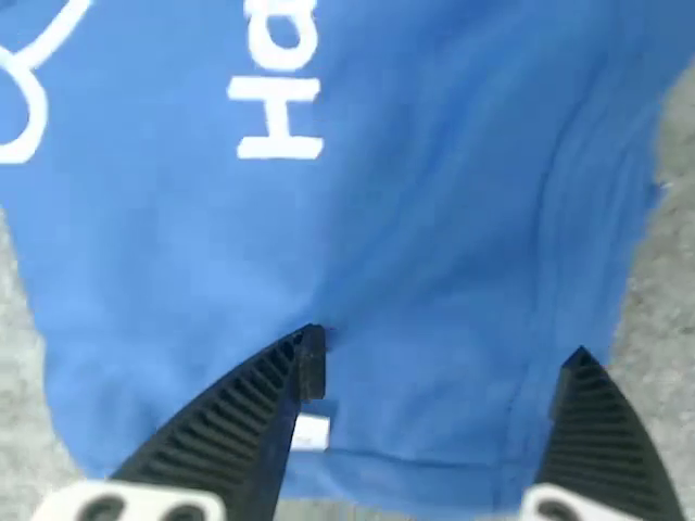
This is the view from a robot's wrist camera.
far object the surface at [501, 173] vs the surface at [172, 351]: the surface at [172, 351]
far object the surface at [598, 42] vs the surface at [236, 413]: the surface at [598, 42]
